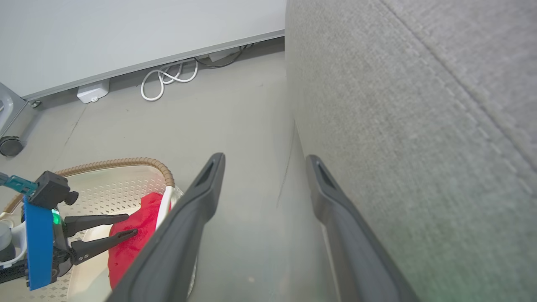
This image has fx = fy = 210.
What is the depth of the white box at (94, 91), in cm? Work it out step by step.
Actual size ≈ 10.0 cm
Endpoints: (77, 97), (108, 88)
Size in pixels = √((108 − 77)² + (97 − 88)²) = 32 px
Distance from the camera = focal length × actual size / size in pixels = 210 × 10.0 / 32 = 65.6 cm
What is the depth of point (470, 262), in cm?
6.4
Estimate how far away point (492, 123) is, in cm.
6.6
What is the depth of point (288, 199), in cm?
40.2
